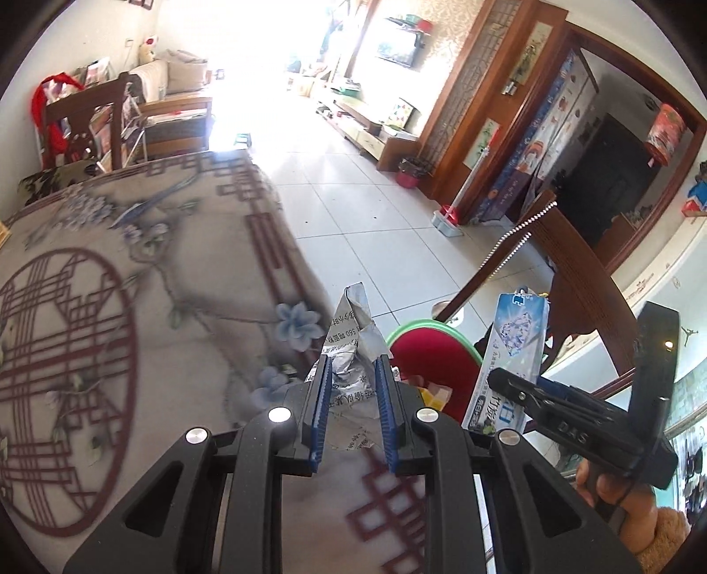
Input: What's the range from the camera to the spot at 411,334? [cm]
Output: 46.1 centimeters
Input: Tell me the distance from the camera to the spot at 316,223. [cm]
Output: 163.2 centimeters
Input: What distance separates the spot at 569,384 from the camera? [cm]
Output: 105.7 centimeters
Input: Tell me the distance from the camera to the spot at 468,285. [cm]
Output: 58.1 centimeters
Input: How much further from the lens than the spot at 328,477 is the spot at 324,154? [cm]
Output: 210.9 centimeters
